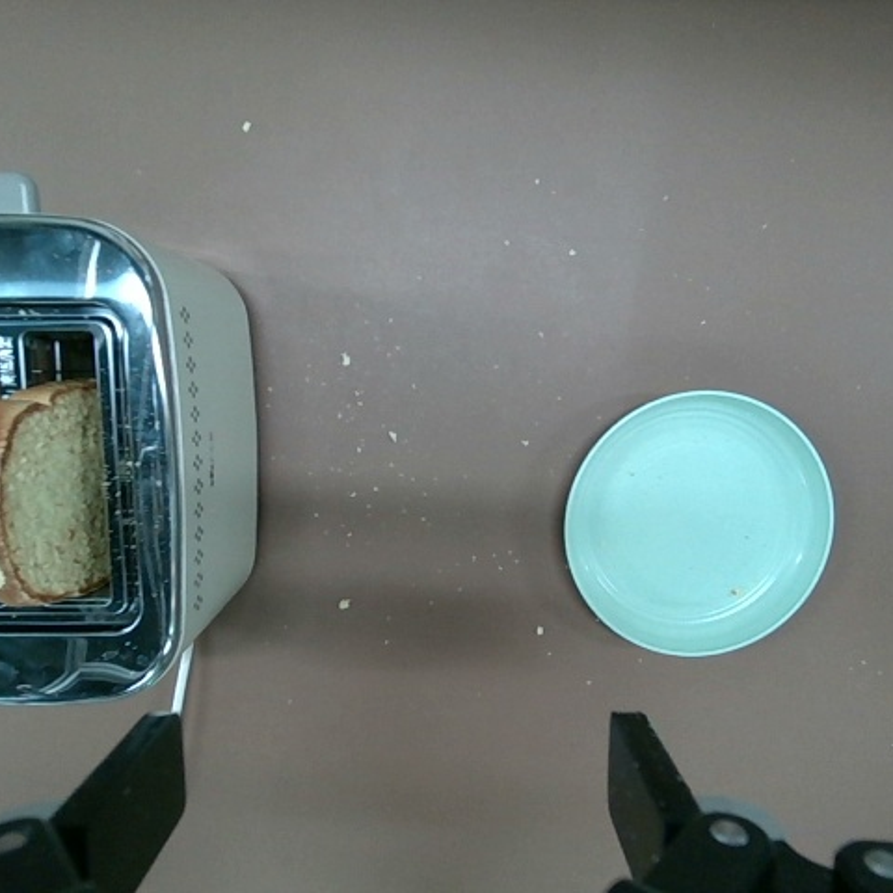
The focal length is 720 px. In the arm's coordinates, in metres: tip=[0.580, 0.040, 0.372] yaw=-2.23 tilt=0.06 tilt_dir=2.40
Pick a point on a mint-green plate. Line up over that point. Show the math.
Mint-green plate: pixel (702, 523)
Where the gripper would land: (434, 461)
Offset right in the image ≈ 0.201 m
Offset up in the image ≈ -0.053 m
Image right, in the arm's axes = (cos(yaw), sin(yaw)) = (cos(-2.23), sin(-2.23)) = (-0.612, -0.790)
Image up, in the arm's axes = (-sin(yaw), cos(yaw)) = (0.790, -0.612)
Move = offset right × image right + offset up × image up = 0.201 × (-0.612, -0.790) + (-0.053) × (0.790, -0.612) = (-0.165, -0.126) m
New position = tip + move = (0.580, 0.040) + (-0.165, -0.126) = (0.415, -0.086) m
Distance to move = √((-0.165)² + (-0.126)²) = 0.208 m
Lined up before the move (within 0.02 m)? 0.208 ≥ 0.02, so no
